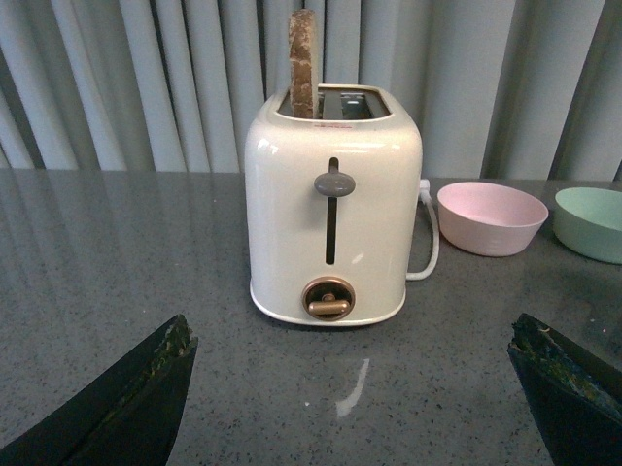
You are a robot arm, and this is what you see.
Which is the more distant of the surface at (38, 166) and the glossy cream toaster at (334, 219)? Answer in a sentence. Between the surface at (38, 166) and the glossy cream toaster at (334, 219), the object deeper in the scene is the surface at (38, 166).
Quick one: depth of the surface at (466, 89)? In millimetres, please. Tell me briefly. The depth at the surface at (466, 89) is 553 mm.
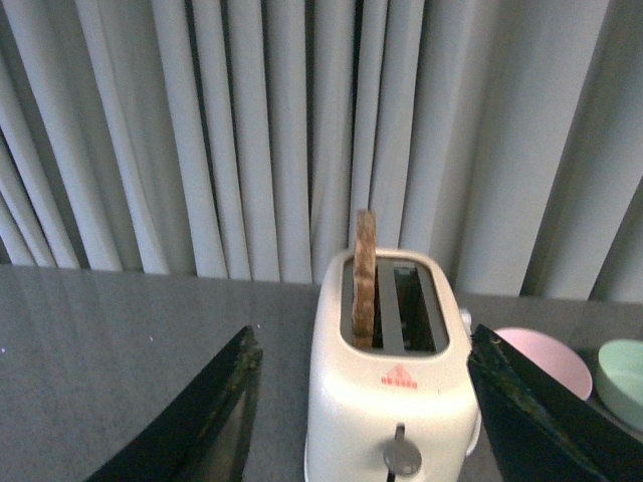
Which is the more distant of the bread slice at (366, 270) and the toaster at (391, 402)? Answer in a sentence. Between the bread slice at (366, 270) and the toaster at (391, 402), the object deeper in the scene is the bread slice.
Quick one: depth of the surface at (200, 97)? In millimetres, please. Tell me briefly. The depth at the surface at (200, 97) is 520 mm.
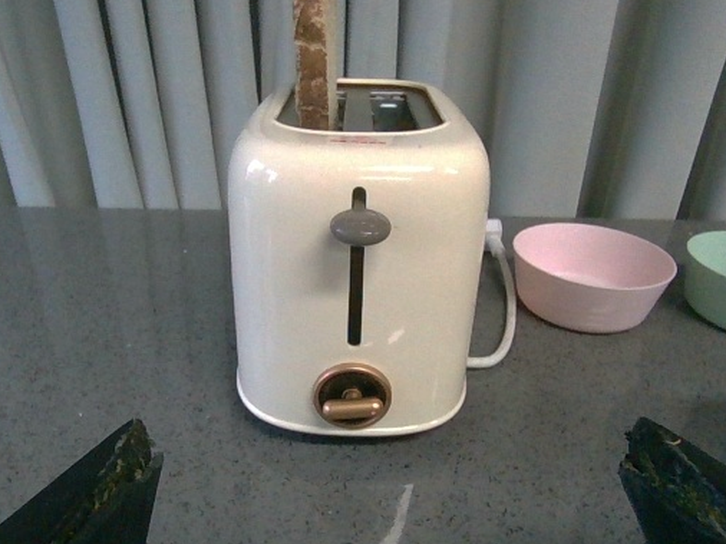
Which is the more distant of the surface at (75, 36) and the surface at (446, 132)? Answer in a sentence. Between the surface at (75, 36) and the surface at (446, 132), the object deeper in the scene is the surface at (75, 36).
Quick one: depth of the cream toaster at (357, 261)? In millimetres, please. Answer in a sentence. The depth at the cream toaster at (357, 261) is 248 mm.
